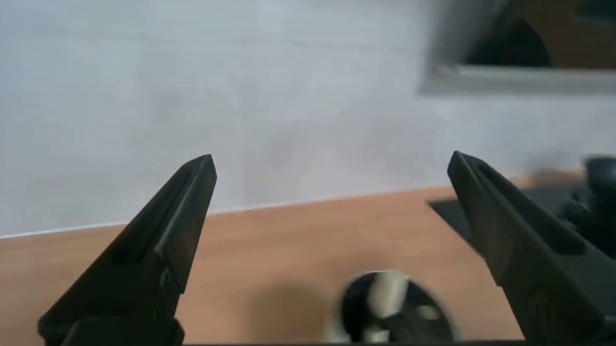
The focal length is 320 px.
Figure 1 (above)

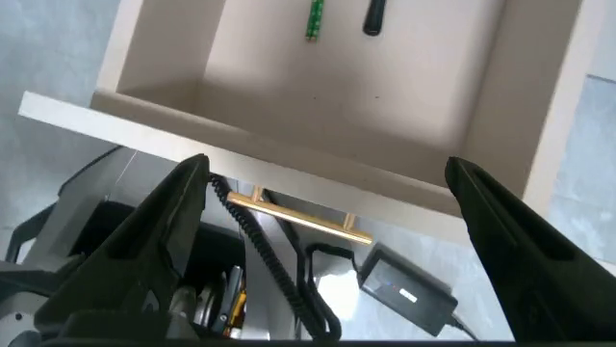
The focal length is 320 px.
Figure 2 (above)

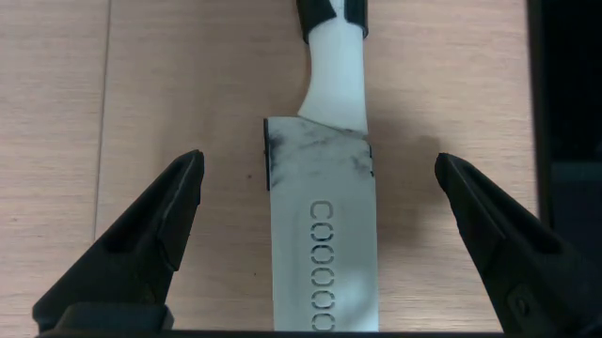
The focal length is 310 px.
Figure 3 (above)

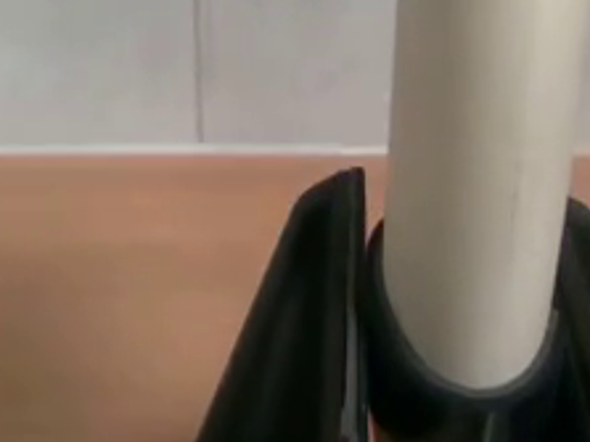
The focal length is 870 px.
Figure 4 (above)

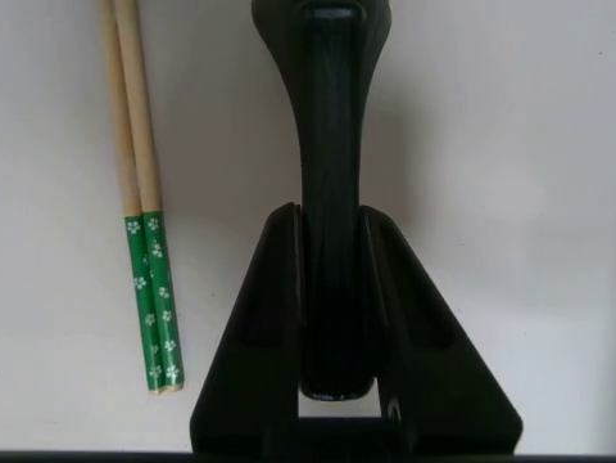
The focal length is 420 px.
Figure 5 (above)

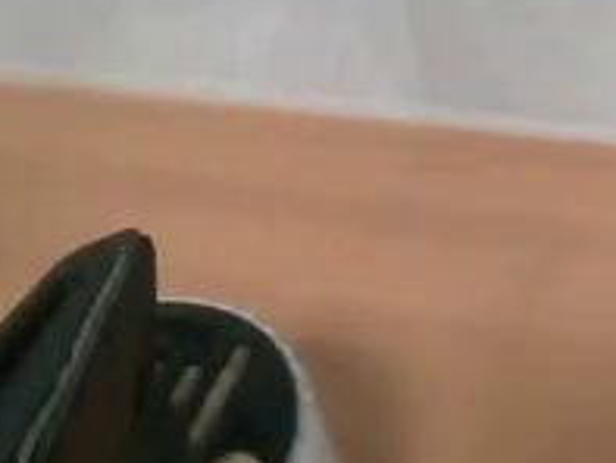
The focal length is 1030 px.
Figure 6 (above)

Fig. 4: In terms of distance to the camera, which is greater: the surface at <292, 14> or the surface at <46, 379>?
surface at <292, 14>

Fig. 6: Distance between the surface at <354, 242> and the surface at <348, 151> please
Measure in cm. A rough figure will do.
11

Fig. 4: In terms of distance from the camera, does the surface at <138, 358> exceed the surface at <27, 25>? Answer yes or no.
No

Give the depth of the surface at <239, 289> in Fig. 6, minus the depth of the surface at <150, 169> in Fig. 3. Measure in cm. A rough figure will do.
61

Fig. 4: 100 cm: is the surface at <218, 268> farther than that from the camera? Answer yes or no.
No

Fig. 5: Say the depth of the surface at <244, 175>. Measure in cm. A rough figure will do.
18

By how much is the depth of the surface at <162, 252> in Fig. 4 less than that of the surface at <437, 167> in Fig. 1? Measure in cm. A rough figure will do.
45

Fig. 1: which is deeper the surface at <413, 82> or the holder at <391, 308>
surface at <413, 82>

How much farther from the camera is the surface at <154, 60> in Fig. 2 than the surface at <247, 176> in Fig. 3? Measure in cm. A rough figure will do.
14

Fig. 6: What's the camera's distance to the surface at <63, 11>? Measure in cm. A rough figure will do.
94

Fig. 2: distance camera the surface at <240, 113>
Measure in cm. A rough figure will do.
40

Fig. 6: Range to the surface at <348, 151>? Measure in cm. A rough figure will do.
87

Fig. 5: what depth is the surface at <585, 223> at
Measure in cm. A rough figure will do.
18

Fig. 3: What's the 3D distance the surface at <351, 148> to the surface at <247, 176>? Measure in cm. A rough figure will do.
6

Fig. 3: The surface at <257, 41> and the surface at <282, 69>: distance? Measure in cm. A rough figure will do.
2

